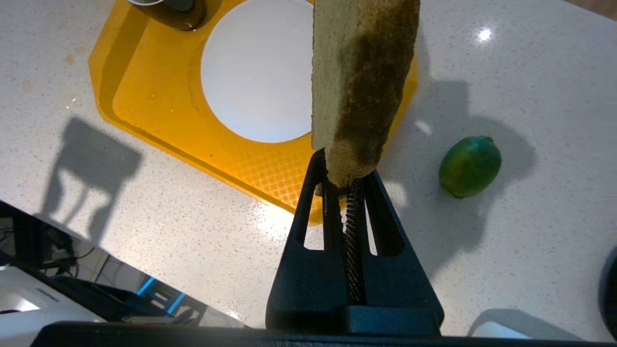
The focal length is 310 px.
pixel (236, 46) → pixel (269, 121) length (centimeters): 10.8
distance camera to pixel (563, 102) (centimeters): 38.0
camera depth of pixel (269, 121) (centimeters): 40.4
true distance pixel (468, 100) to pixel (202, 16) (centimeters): 37.3
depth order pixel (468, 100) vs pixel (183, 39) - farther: pixel (183, 39)
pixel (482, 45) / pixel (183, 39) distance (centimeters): 40.6
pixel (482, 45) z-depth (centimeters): 38.8
